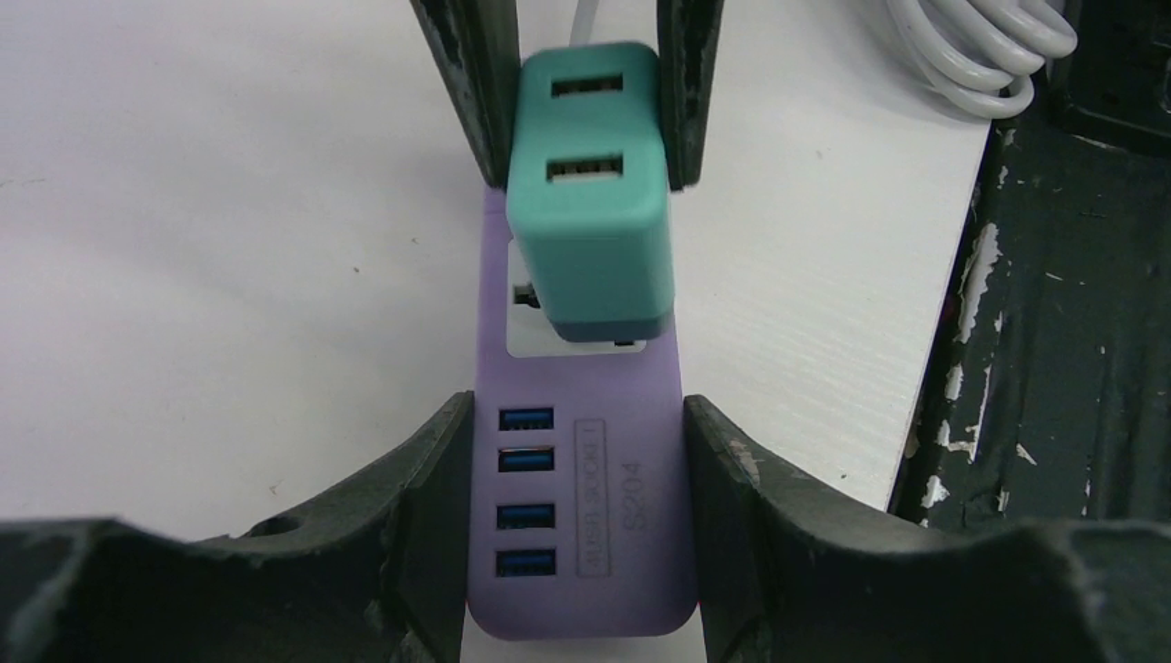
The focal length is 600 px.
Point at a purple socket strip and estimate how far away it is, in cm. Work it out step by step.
Pixel: (580, 553)
Edge pixels: (475, 415), (681, 415)
Apparent size = 681 - 475 = 206 px
Real size ≈ 4.6 cm
Distance = focal length × real size / apparent size = 600 × 4.6 / 206 = 13.4 cm
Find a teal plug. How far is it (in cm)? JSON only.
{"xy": [587, 207], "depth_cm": 9.0}
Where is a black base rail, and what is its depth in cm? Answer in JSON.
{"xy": [1063, 346], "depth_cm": 17.5}
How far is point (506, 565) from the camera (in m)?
0.124
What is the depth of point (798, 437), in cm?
16.6
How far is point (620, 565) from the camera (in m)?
0.122
